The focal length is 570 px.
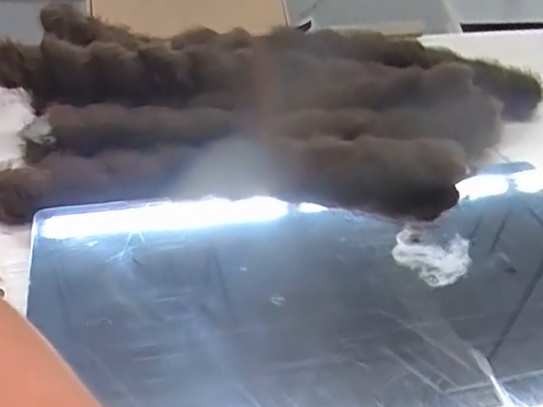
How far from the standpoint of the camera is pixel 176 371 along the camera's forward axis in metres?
0.36

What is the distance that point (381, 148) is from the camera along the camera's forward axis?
0.51 meters

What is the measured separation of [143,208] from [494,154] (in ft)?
1.16

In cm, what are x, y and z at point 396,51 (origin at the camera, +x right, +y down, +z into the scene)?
(12.5, -15.3, 57.8)

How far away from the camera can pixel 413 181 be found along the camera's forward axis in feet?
1.67

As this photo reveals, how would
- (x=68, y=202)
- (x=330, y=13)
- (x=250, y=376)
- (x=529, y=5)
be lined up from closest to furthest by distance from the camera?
(x=250, y=376) → (x=68, y=202) → (x=330, y=13) → (x=529, y=5)

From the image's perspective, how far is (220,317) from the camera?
390 mm

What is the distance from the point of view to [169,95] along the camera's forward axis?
1.704 ft

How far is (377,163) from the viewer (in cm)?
50.8

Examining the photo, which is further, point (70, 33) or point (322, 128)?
point (70, 33)

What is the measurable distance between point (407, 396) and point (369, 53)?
13.43 inches

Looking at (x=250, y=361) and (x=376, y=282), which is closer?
(x=250, y=361)

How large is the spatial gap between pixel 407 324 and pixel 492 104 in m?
0.26

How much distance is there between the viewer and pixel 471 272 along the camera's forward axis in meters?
0.44

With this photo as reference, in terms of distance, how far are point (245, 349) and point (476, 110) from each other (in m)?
0.33

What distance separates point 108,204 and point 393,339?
0.809ft

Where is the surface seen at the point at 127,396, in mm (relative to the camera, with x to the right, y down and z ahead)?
(-89, 119, 346)

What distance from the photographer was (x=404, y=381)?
14.33 inches

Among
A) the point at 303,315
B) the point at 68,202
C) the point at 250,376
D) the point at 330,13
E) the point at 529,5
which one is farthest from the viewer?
the point at 529,5

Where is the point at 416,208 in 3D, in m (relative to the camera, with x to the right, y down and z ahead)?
(0.131, 0.005, 0.522)

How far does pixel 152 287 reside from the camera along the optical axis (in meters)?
0.40

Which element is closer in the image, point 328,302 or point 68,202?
point 328,302

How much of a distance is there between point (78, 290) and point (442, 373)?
0.25 m
